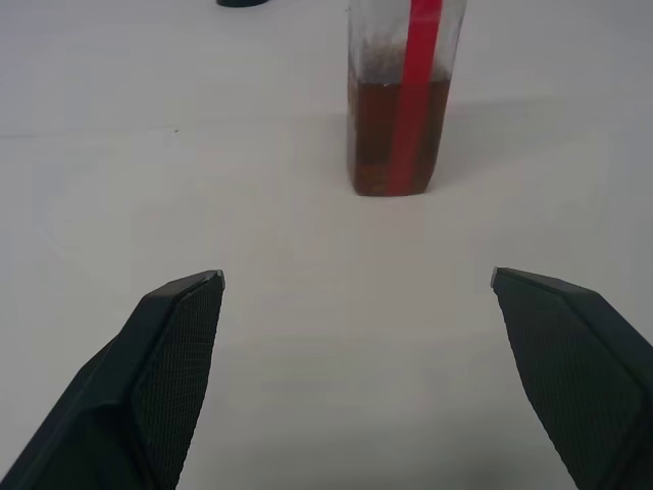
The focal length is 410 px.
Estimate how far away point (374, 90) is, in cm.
17.1
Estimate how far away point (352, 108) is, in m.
0.187
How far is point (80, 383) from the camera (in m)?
0.060
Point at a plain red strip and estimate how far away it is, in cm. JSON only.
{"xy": [402, 150], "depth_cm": 18.9}
